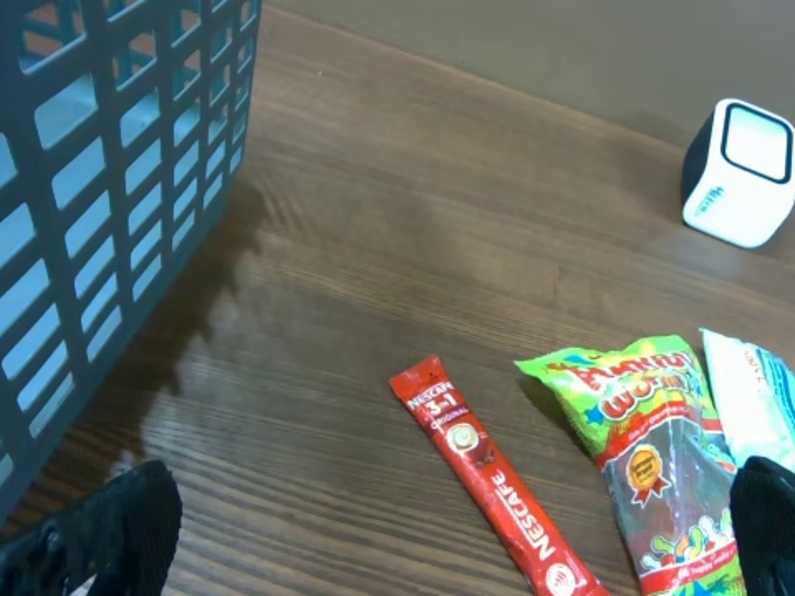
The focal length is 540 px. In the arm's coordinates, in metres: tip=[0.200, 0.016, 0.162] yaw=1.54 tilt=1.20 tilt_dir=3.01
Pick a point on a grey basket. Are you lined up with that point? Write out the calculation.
Grey basket: at (24, 313)
Where the gripper would land if lowered vertically: below the picture
Offset right in the picture ~ -0.121 m
Offset up in the picture ~ 0.068 m
Picture right, in the arm's axes = (cos(yaw), sin(yaw)) = (cos(1.54), sin(1.54)) = (0.031, 1.000)
Picture up, in the arm's axes = (-sin(yaw), cos(yaw)) = (-1.000, 0.031)
Move = offset right * picture right + offset up * picture up = -0.121 * (0.031, 1.000) + 0.068 * (-1.000, 0.031) = (-0.072, -0.119) m
Goal = tip + move = (0.200, 0.016) + (-0.072, -0.119) = (0.128, -0.103) m
Distance to move = sqrt((-0.072)**2 + (-0.119)**2) = 0.139 m
Lined up (within 0.02 m)? 0.139 >= 0.02, so no
